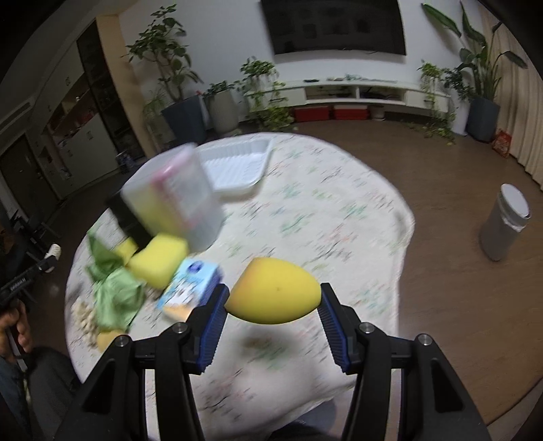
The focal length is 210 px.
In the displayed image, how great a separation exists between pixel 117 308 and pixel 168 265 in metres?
0.094

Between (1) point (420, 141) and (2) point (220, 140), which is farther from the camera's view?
(1) point (420, 141)

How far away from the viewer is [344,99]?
1.538 meters

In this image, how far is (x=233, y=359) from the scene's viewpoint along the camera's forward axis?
0.571 ft

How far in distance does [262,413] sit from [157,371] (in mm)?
141

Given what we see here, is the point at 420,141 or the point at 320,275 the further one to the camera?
the point at 420,141

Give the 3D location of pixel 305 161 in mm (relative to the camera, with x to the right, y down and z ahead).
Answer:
(66, -145, 385)

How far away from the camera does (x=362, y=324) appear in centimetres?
7.6

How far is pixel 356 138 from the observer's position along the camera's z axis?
1414 mm

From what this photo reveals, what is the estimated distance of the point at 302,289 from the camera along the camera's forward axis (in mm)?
101

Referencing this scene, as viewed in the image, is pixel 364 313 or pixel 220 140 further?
pixel 220 140

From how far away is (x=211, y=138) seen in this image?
1.982 metres

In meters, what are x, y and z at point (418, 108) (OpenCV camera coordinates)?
(1.537, -1.339, 1.471)

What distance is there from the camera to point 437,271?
63.1 cm

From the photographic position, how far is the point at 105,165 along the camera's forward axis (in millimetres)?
2224

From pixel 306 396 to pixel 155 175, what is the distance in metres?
0.268

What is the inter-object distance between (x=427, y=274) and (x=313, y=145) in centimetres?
65.8

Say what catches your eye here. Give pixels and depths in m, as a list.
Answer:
- yellow egg-shaped sponge [273,290]: 0.097 m
- small blue carton [191,285]: 0.211 m
